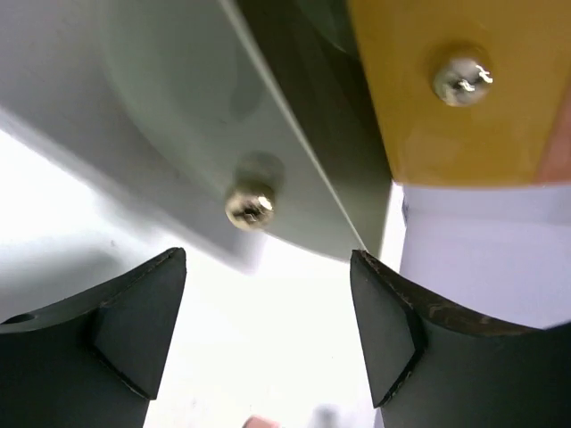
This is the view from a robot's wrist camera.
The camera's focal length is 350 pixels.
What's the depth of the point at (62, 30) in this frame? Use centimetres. Approximately 13.4 centimetres.
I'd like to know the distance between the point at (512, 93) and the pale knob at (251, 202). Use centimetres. About 12.0 centimetres.
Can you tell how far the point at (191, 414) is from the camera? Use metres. 0.222 metres, roughly.
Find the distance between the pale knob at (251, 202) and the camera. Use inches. Roughly 5.9 inches from the viewpoint.
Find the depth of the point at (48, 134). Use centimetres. 13.3 centimetres or so.
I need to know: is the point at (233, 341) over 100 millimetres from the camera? yes
